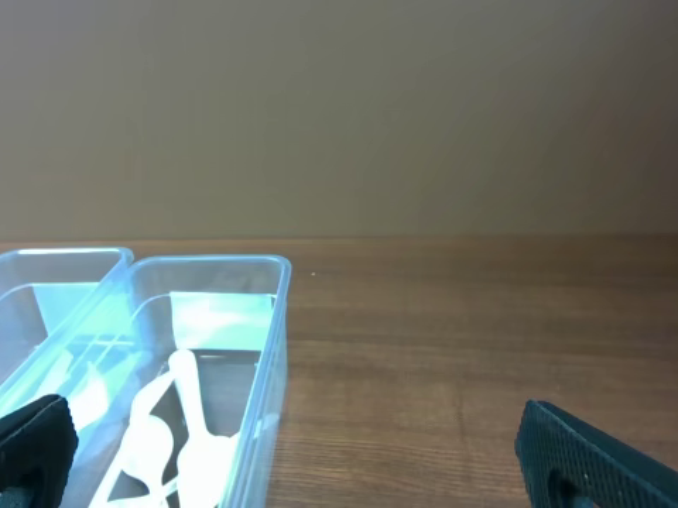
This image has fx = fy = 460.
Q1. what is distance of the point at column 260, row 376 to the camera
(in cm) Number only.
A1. 23.9

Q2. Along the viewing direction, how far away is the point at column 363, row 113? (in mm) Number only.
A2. 545

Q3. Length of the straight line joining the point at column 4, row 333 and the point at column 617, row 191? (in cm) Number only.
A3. 67.7

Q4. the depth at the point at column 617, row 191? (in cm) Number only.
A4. 58.4

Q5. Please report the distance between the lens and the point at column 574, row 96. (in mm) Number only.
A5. 531

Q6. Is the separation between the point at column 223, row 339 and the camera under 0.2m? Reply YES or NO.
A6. NO

